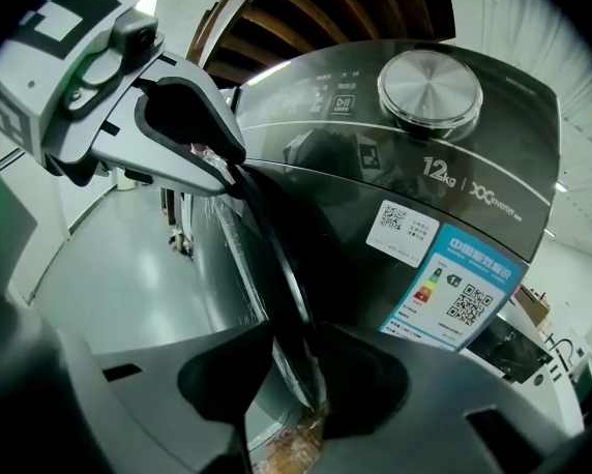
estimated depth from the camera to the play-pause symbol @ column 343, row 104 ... 0.11 m
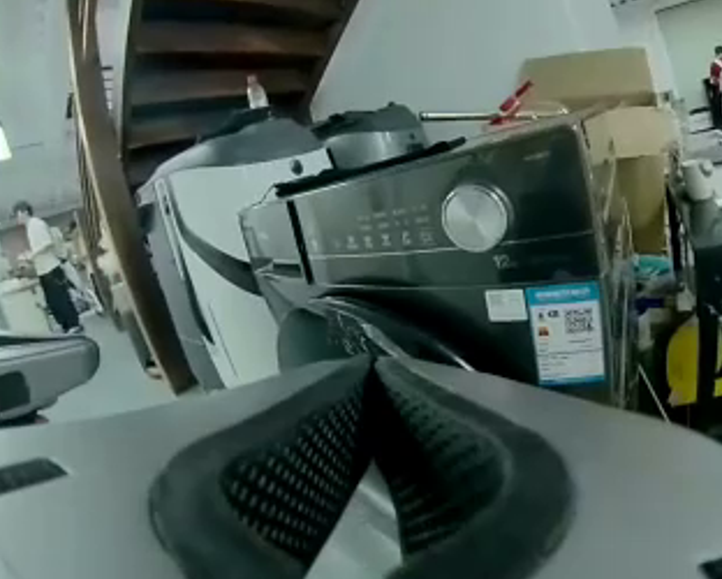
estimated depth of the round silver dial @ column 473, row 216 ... 0.33 m
